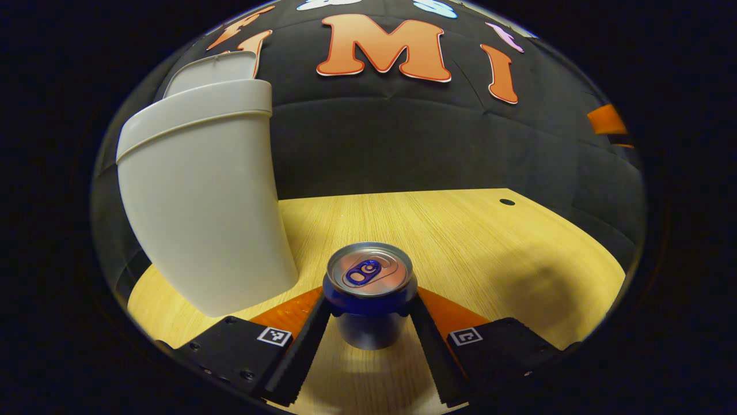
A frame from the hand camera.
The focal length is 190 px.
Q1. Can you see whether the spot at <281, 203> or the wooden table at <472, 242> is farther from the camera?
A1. The spot at <281, 203>.

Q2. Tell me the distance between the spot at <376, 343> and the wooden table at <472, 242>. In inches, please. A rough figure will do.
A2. Approximately 11 inches.

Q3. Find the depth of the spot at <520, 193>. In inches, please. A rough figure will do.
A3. Approximately 24 inches.

